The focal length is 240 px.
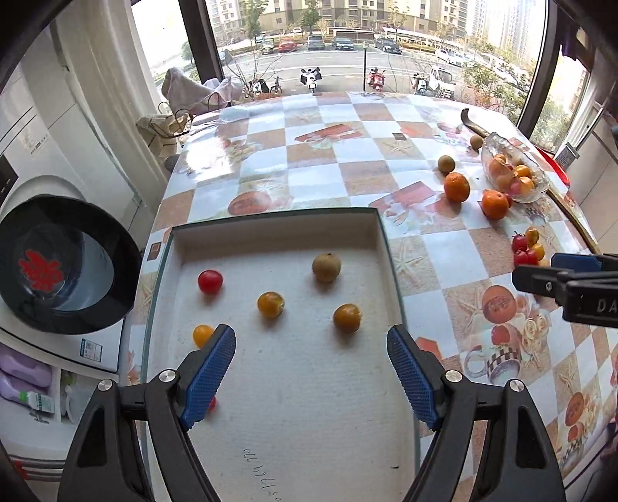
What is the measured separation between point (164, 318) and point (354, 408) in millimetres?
185

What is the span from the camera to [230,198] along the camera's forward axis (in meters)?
0.277

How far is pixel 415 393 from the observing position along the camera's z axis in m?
0.072

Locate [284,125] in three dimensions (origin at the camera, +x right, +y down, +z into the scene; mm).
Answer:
(-46, -238, 358)

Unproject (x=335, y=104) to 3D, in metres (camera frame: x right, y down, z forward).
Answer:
(0.046, -0.304, 0.379)

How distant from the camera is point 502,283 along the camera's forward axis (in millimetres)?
196

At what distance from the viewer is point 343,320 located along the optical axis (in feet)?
0.573

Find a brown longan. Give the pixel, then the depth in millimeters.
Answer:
(326, 267), 196 millimeters

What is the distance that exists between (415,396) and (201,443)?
0.181m

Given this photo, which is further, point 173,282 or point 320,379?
point 173,282

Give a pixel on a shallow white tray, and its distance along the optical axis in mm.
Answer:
[382,247], 201 mm

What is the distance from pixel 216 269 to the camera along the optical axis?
0.225m

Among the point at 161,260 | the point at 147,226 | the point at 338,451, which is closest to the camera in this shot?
the point at 338,451

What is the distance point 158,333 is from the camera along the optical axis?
178 mm

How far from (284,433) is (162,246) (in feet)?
0.799

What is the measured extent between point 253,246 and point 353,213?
4.05 inches

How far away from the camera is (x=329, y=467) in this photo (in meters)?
0.133

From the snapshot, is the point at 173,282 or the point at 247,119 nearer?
the point at 173,282

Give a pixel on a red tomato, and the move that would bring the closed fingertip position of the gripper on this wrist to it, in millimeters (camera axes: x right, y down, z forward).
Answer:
[209, 281], offset (-91, -19, 70)

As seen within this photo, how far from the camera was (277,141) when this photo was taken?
1.090ft

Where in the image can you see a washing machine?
(58, 263)
